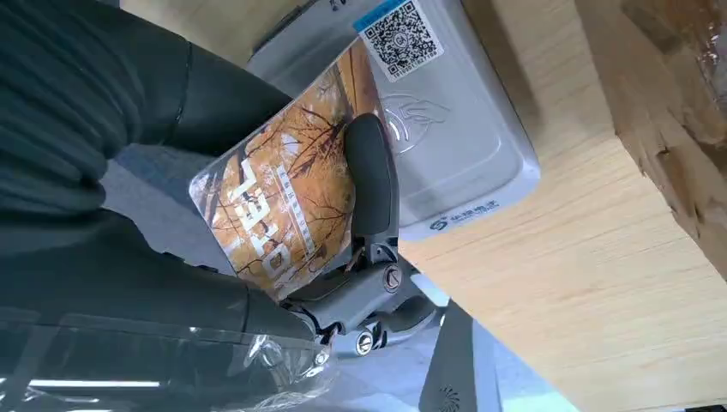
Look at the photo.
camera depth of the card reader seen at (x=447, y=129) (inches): 6.3
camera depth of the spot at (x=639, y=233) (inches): 9.0
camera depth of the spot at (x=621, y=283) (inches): 10.5
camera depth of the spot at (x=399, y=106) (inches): 6.1
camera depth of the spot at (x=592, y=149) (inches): 7.3
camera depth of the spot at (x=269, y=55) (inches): 6.2
